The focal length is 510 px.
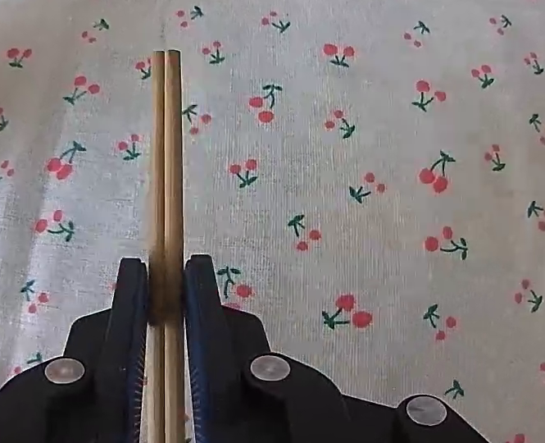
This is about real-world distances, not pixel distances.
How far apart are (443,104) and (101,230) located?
14.9 centimetres

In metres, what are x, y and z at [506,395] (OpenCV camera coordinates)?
(0.088, 0.066, 0.166)

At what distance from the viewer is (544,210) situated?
187mm

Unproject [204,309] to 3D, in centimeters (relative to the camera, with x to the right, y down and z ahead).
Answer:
(-1.3, 1.8, 9.9)

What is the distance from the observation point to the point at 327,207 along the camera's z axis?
0.189m

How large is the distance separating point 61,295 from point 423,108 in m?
0.162

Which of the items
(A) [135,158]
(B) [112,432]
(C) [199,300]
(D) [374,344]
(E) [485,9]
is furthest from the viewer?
(E) [485,9]

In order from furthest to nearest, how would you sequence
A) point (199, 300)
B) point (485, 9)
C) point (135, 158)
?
point (485, 9)
point (135, 158)
point (199, 300)

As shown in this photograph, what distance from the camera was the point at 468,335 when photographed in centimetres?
17.4

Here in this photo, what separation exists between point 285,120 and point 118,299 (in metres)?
0.121

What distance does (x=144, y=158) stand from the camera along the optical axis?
0.638ft

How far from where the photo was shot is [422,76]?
0.206m

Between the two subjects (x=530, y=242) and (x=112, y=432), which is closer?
(x=112, y=432)

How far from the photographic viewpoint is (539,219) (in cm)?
18.6

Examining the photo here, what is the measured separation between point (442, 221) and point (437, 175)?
19 millimetres

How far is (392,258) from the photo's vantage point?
183 millimetres

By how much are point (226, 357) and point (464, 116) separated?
0.518 feet

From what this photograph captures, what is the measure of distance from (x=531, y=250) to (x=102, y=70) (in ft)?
0.646

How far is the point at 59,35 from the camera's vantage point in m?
0.212

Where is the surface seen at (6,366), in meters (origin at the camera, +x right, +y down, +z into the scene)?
(-0.096, 0.058, 0.167)

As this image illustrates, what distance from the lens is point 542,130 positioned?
19.8cm

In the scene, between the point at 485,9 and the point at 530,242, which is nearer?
the point at 530,242

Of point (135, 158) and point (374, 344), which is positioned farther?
point (135, 158)
